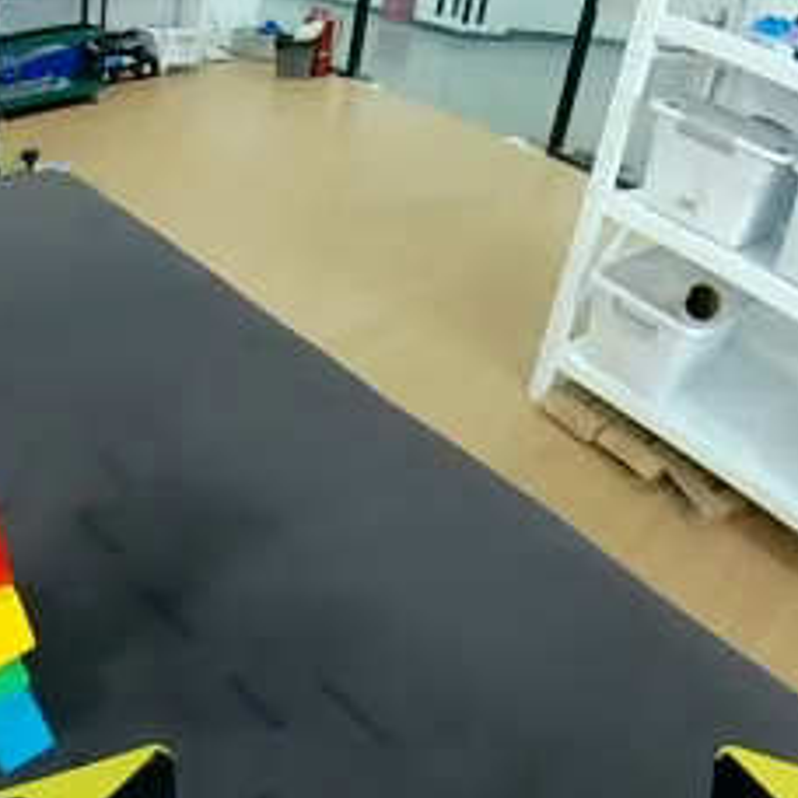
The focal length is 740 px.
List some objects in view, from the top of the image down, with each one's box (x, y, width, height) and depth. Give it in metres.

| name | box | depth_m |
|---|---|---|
| white plastic bin | [640, 98, 154, 150] | 1.244 |
| white plastic bin | [578, 248, 164, 151] | 1.466 |

